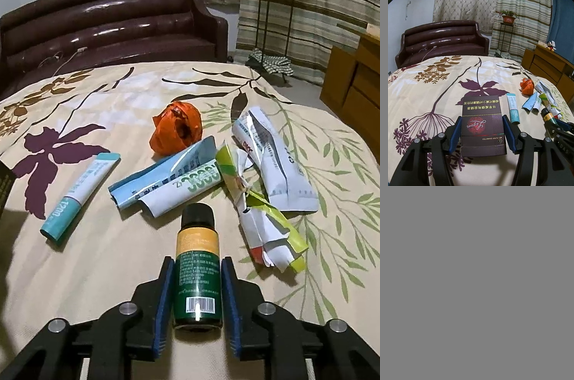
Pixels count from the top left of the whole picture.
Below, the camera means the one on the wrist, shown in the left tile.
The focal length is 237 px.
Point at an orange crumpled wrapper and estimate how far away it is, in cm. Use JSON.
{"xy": [177, 127], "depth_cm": 16.9}
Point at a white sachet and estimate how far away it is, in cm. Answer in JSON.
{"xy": [274, 165], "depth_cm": 16.1}
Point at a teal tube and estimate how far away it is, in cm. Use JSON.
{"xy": [80, 198], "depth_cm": 15.2}
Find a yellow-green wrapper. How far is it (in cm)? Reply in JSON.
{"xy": [259, 211], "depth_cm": 13.6}
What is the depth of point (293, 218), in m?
0.153
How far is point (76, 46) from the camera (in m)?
1.404
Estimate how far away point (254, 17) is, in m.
1.585
